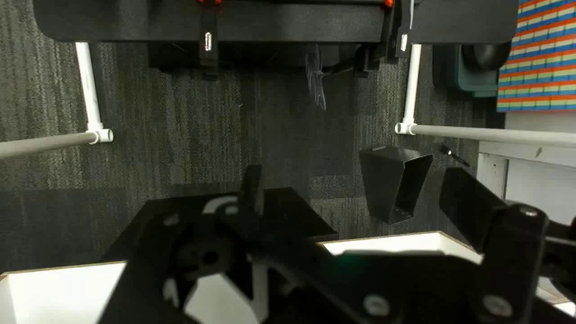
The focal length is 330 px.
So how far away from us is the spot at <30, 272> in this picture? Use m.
Close to 0.625m.

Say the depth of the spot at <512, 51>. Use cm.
I'd estimate 113.8cm.

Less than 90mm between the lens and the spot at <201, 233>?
nope

